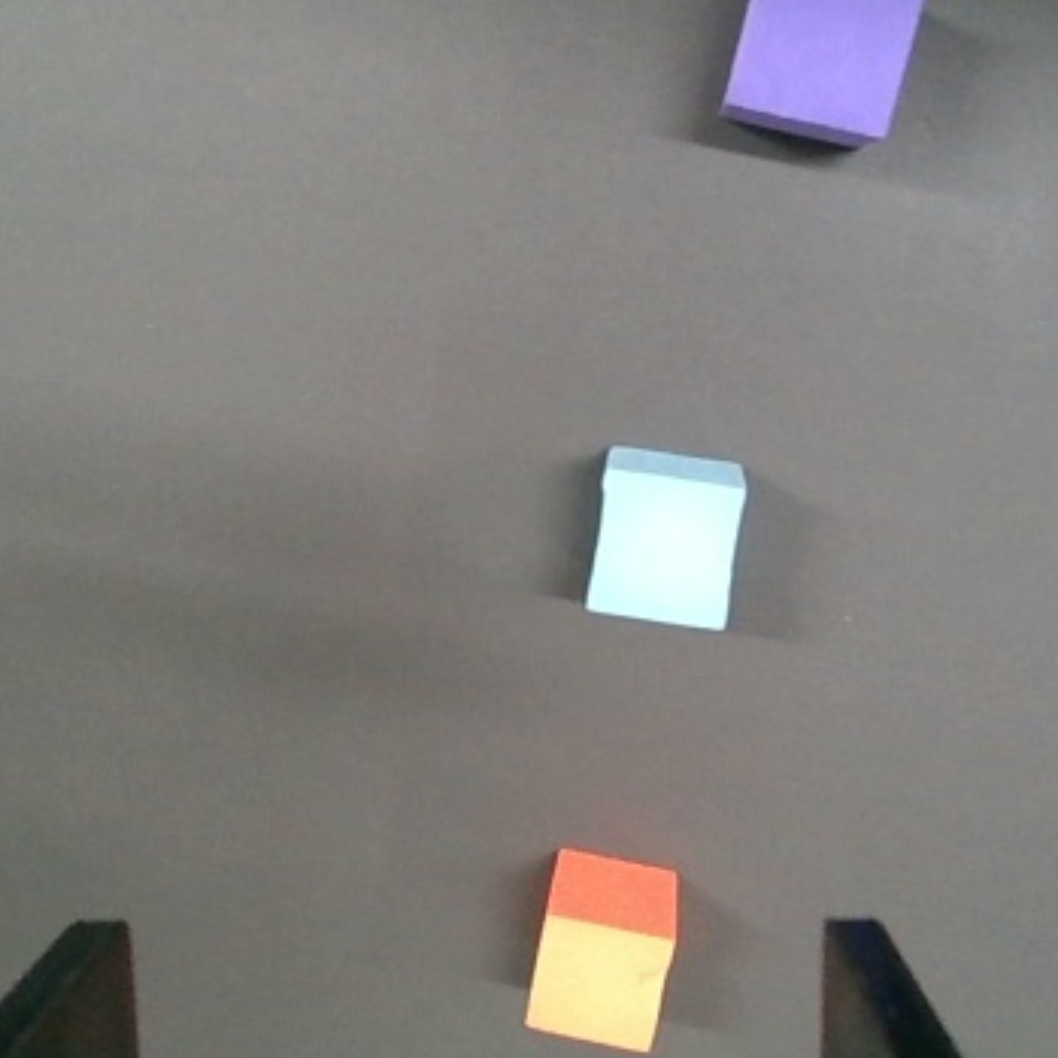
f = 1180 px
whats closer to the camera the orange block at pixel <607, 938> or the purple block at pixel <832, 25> the purple block
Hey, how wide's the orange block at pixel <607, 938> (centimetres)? approx. 6 centimetres
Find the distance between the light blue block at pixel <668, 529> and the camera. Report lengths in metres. approx. 0.48 metres
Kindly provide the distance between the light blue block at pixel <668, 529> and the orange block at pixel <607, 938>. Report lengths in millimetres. approx. 200 millimetres
